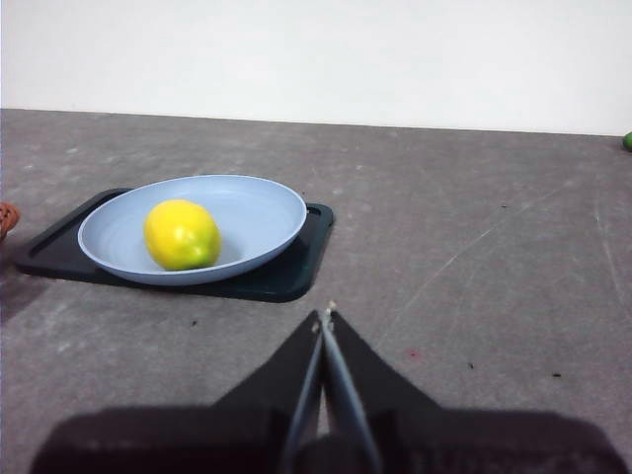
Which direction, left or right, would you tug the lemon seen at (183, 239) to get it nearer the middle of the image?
right
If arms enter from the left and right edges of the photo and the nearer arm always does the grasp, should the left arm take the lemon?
yes
